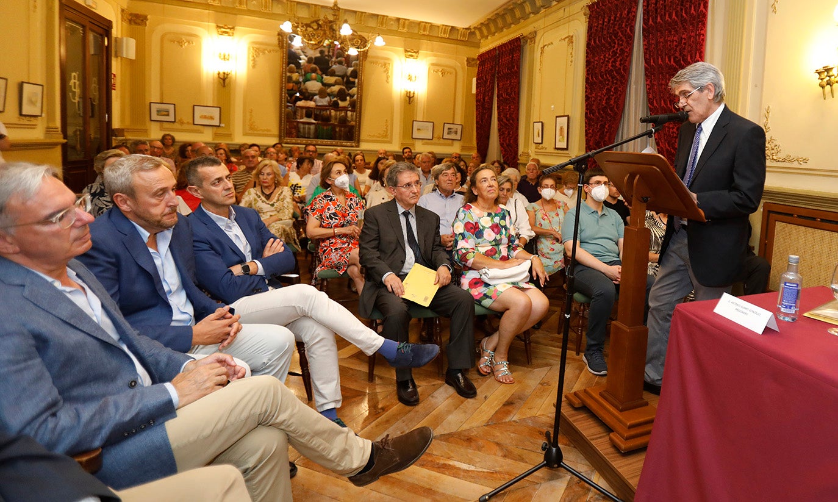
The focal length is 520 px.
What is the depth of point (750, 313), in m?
1.628
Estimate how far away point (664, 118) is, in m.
2.170
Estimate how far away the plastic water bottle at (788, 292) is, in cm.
169.1
